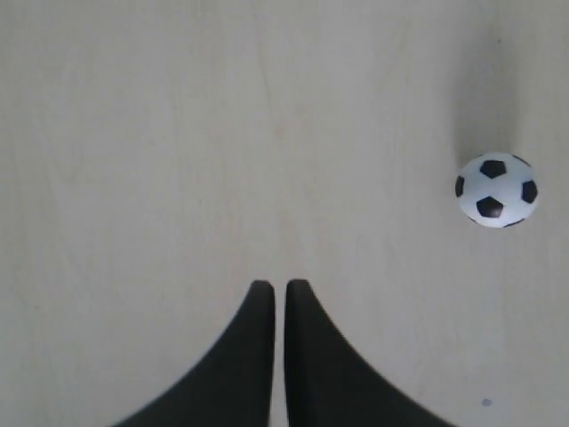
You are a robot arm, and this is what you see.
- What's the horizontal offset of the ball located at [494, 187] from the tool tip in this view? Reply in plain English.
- To be in line with the ball located at [494, 187], the fingertips should slide 96 mm to the right.
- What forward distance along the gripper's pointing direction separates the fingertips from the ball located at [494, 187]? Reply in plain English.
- The forward offset of the ball located at [494, 187] from the gripper's fingertips along the gripper's pointing direction is 83 mm.
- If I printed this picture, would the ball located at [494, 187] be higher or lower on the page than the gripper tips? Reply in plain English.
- In the picture, the ball located at [494, 187] appears higher than the gripper tips.
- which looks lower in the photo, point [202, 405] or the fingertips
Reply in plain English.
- In the photo, point [202, 405] appears lower than the fingertips.
